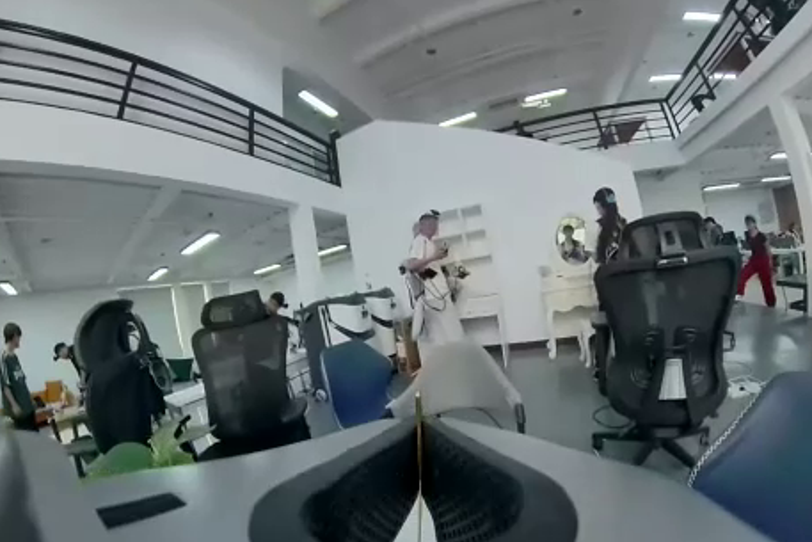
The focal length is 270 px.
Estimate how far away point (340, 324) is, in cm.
259.3
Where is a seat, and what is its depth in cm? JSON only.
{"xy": [457, 375], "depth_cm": 101.4}
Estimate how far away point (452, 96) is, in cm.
620.1
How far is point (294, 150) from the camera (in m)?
3.312
